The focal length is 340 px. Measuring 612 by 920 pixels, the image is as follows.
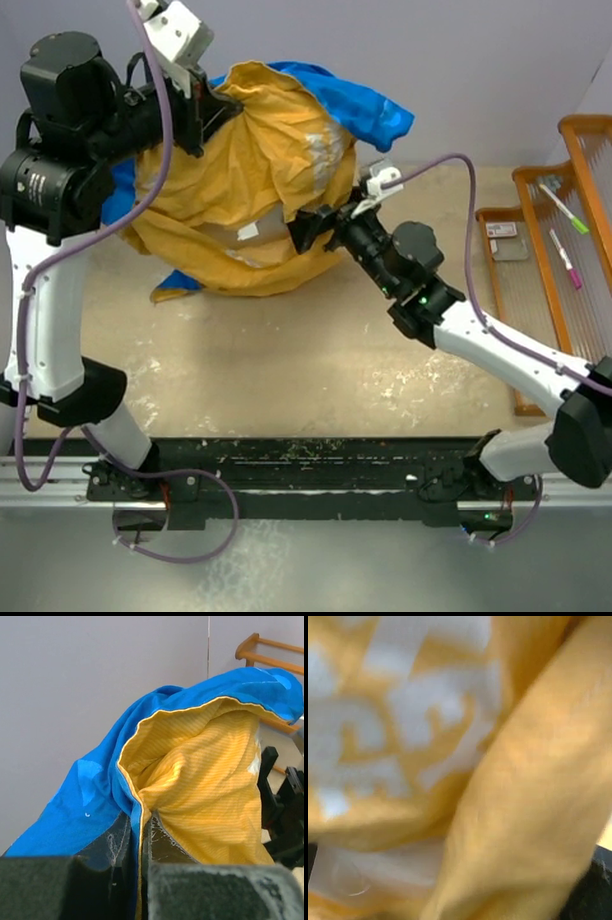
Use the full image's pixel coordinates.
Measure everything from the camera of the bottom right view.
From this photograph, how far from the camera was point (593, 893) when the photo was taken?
0.291ft

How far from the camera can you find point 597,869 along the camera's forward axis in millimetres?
88

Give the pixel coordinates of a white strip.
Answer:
(379, 869)

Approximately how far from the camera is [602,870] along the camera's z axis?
0.09m

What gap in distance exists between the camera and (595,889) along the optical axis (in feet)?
0.29
